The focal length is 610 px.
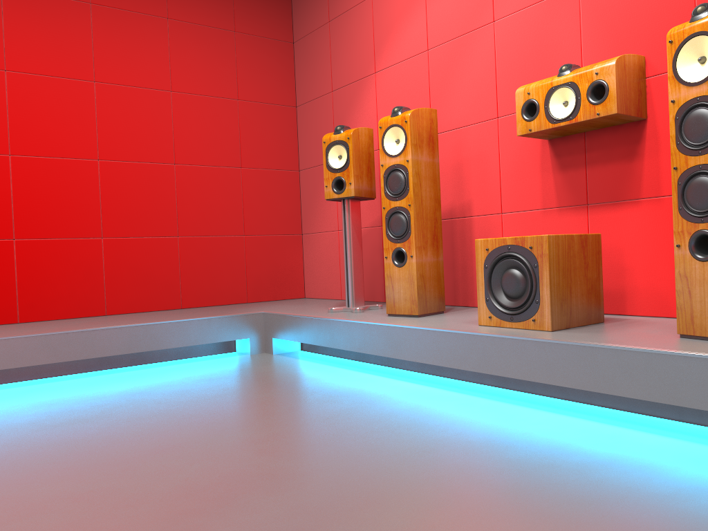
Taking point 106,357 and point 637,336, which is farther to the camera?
point 106,357

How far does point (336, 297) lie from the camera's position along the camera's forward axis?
448 cm

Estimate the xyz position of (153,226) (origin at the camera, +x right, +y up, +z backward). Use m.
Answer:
(-1.35, 0.26, -4.13)

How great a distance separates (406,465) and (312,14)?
381 centimetres

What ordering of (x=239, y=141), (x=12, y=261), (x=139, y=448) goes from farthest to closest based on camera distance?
(x=239, y=141)
(x=12, y=261)
(x=139, y=448)

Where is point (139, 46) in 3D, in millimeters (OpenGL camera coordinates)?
(-1432, 1460, -4091)

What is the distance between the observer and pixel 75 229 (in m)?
3.84

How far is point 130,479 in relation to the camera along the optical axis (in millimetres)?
1615

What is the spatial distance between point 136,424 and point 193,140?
260 centimetres

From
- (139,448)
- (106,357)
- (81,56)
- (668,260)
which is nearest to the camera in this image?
(139,448)

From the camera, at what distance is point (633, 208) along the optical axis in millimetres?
2627

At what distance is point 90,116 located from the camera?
3.90 meters

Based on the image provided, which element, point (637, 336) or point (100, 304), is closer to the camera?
point (637, 336)

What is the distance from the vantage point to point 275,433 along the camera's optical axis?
1.99 metres

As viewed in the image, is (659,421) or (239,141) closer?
(659,421)

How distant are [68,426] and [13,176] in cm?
209

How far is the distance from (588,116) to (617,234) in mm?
540

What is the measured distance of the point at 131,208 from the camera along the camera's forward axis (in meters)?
4.05

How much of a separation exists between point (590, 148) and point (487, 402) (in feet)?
4.23

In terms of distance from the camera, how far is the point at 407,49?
12.3 ft

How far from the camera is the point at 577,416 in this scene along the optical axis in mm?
2025

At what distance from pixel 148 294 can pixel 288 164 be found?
146 centimetres

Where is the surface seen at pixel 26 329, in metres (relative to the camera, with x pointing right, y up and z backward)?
(-1.74, -0.34, -3.26)
